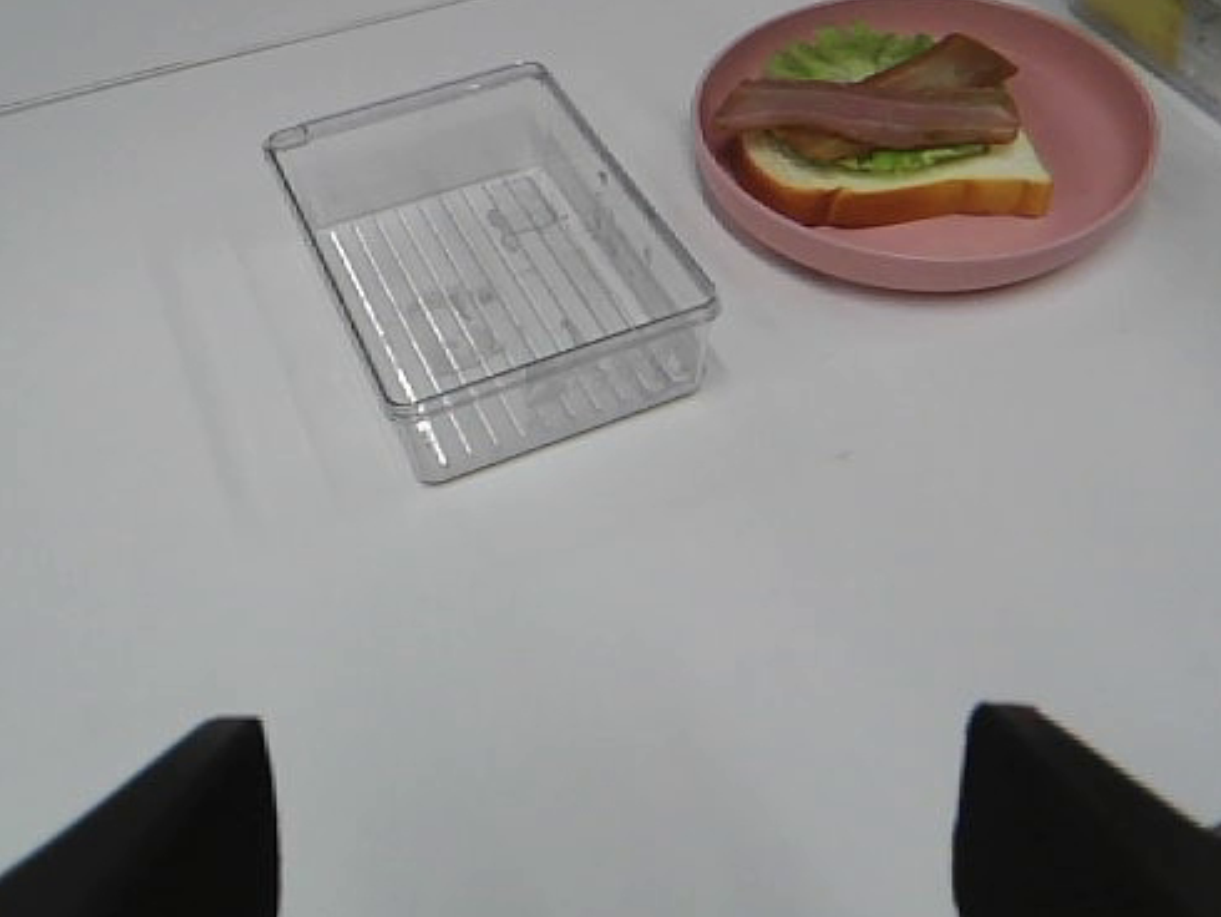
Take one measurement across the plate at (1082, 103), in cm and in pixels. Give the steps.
Physical span ≈ 20.3 cm
Opposite edges: (696, 142), (1154, 142)
Span in pixels = 1154 - 696 = 458 px
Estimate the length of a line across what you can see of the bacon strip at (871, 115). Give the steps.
Physical span ≈ 13.5 cm
Opposite edges: (721, 109), (1017, 121)
Span in pixels = sqrt((1017 - 721)^2 + (121 - 109)^2) = 296 px
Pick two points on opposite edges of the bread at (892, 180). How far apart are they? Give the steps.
Physical span ≈ 13.5 cm
Opposite edges: (741, 180), (1050, 180)
Span in pixels = 1050 - 741 = 309 px
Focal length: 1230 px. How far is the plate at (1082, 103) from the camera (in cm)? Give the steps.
Distance from the camera = focal length * physical span / span in pixels = 1230 * 20.3 / 458 = 54.5 cm
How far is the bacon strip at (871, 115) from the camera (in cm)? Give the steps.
Distance from the camera = focal length * physical span / span in pixels = 1230 * 13.5 / 296 = 56.1 cm
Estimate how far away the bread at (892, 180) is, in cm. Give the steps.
Distance from the camera = focal length * physical span / span in pixels = 1230 * 13.5 / 309 = 53.7 cm
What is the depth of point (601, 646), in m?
0.421
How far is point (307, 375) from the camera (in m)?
0.513
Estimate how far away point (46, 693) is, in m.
0.417
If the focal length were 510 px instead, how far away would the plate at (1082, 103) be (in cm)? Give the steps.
Distance from the camera = focal length * physical span / span in pixels = 510 * 20.3 / 458 = 22.6 cm
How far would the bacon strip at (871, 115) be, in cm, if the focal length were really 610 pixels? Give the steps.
Distance from the camera = focal length * physical span / span in pixels = 610 * 13.5 / 296 = 27.8 cm
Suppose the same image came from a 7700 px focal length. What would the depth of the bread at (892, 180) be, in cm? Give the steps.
Distance from the camera = focal length * physical span / span in pixels = 7700 * 13.5 / 309 = 336.4 cm
